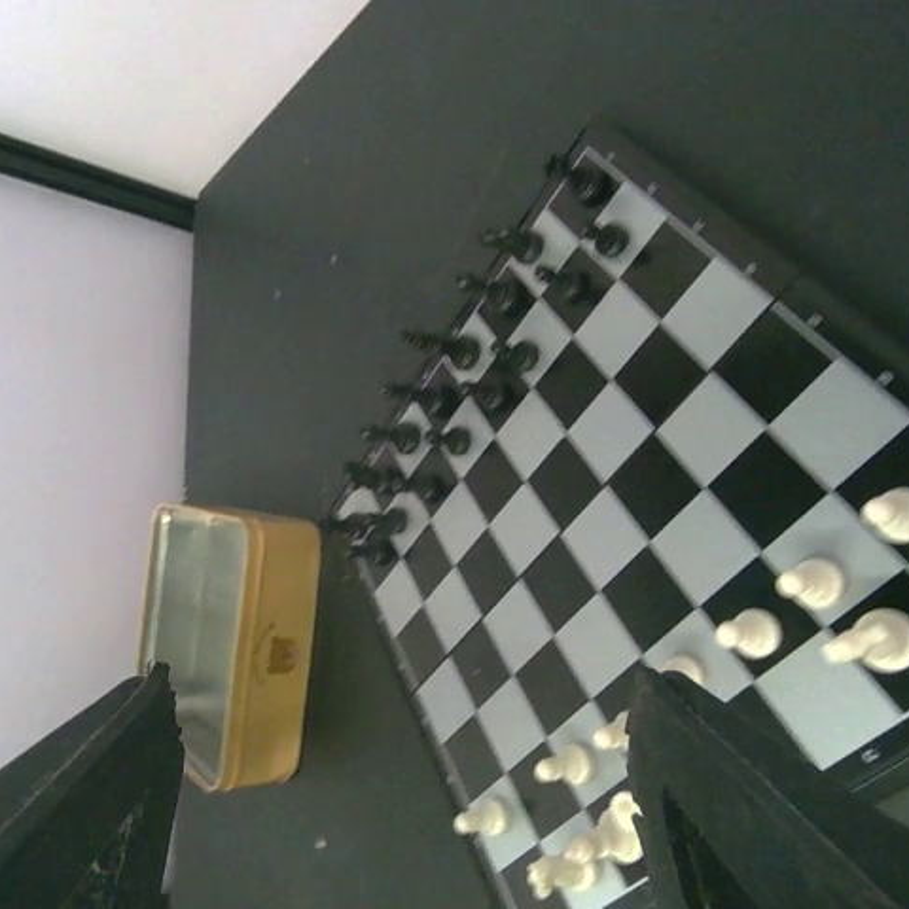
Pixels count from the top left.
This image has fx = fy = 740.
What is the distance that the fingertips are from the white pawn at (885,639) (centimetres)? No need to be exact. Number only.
19

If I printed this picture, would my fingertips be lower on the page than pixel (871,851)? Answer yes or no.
No.

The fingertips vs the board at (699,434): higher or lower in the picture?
Lower.

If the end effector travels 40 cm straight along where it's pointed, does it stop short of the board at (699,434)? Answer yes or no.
No.

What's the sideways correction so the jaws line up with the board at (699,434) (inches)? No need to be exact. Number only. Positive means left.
-5

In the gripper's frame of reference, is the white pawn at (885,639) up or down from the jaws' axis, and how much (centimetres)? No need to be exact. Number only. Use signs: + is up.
-7

